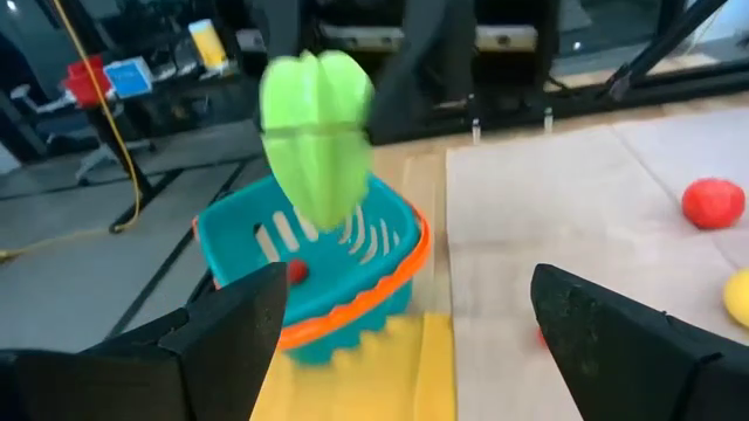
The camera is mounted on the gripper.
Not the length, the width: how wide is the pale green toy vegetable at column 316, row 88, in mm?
43 mm
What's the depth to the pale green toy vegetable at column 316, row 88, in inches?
5.6 in
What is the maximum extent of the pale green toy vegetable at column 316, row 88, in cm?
6.8 cm
